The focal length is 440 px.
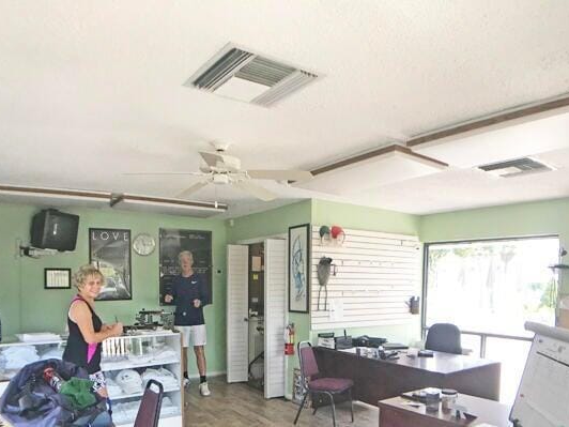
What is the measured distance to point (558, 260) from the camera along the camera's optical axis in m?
5.38

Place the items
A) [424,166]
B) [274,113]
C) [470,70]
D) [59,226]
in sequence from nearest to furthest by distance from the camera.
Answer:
[470,70], [274,113], [424,166], [59,226]

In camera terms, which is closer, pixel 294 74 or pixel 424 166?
pixel 294 74

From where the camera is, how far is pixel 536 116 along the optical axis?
2.61m

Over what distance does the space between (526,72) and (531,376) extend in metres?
1.41

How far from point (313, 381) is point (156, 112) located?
3486 mm

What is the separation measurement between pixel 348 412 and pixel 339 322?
106 centimetres

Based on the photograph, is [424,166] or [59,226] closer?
[424,166]

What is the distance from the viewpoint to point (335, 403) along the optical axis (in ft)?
18.1

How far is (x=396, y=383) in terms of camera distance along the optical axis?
4.72 metres

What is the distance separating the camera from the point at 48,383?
2.41m

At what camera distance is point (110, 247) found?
20.4 feet

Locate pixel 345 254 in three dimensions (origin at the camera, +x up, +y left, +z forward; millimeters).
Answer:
(-535, -805, 5894)

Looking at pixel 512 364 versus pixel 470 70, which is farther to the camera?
pixel 512 364

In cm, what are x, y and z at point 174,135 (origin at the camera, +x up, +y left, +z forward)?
(55, 78, 313)

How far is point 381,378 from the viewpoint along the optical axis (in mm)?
4911

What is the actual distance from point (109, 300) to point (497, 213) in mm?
5431

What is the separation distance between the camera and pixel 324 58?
6.69 feet

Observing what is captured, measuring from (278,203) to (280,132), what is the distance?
295cm

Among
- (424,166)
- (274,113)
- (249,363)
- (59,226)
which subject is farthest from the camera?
(249,363)

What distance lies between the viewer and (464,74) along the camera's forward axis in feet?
7.30

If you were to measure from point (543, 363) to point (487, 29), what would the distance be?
1361mm

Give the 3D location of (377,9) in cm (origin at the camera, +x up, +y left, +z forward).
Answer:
(75, -34, 166)
